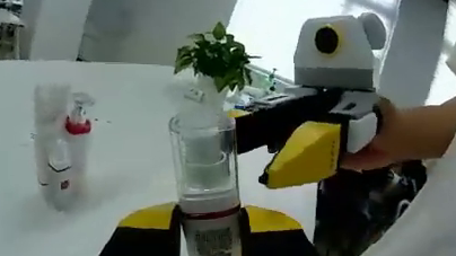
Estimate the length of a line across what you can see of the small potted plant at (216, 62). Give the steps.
Real size ≈ 27.2 cm
Edges: (197, 82), (237, 42)
Size in the image = sqrt((237 - 197)^2 + (82 - 42)^2) = 57 px
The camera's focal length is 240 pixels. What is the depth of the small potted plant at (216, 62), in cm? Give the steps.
Distance = focal length * real size / size in the image = 240 * 27.2 / 57 = 114.5 cm
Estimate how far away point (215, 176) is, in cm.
9.6
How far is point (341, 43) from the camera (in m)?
0.17
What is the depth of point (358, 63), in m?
0.16
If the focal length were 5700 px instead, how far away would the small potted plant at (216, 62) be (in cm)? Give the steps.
Distance = focal length * real size / size in the image = 5700 * 27.2 / 57 = 2720.0 cm
